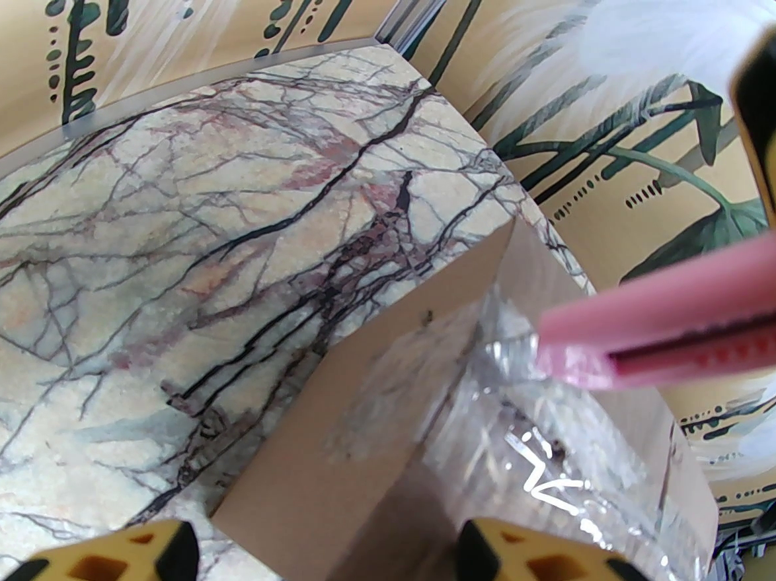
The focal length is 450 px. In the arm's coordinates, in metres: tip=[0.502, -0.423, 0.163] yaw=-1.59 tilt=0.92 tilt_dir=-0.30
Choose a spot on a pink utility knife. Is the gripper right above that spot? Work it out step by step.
Pink utility knife: pixel (663, 349)
Spot straight below the gripper: (211, 508)
Offset right in the image ≈ 0.035 m
Offset up in the image ≈ 0.023 m
Image right, in the arm's axes = (cos(yaw), sin(yaw)) = (cos(-1.59), sin(-1.59)) = (-0.019, -1.000)
Image up, in the arm's axes = (-sin(yaw), cos(yaw)) = (1.000, -0.019)
Move = offset right · image right + offset up · image up = 0.035 · (-0.019, -1.000) + 0.023 · (1.000, -0.019) = (0.022, -0.035) m
New position = tip + move = (0.502, -0.423) + (0.022, -0.035) = (0.524, -0.458) m
Distance to move = √(0.022² + (-0.035)²) = 0.041 m
Lined up (within 0.02 m)? 0.041 ≥ 0.02, so no
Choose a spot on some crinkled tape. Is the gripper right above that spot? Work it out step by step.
Crinkled tape: pixel (539, 463)
Spot straight below the gripper: (211, 508)
Offset right in the image ≈ 0.059 m
Offset up in the image ≈ 0.011 m
Image right, in the arm's axes = (cos(yaw), sin(yaw)) = (cos(-1.59), sin(-1.59)) = (-0.019, -1.000)
Image up, in the arm's axes = (-sin(yaw), cos(yaw)) = (1.000, -0.019)
Move = offset right · image right + offset up · image up = 0.059 · (-0.019, -1.000) + 0.011 · (1.000, -0.019) = (0.010, -0.059) m
New position = tip + move = (0.502, -0.423) + (0.010, -0.059) = (0.512, -0.482) m
Distance to move = √(0.010² + (-0.059)²) = 0.060 m
Lined up (within 0.02 m)? 0.060 ≥ 0.02, so no
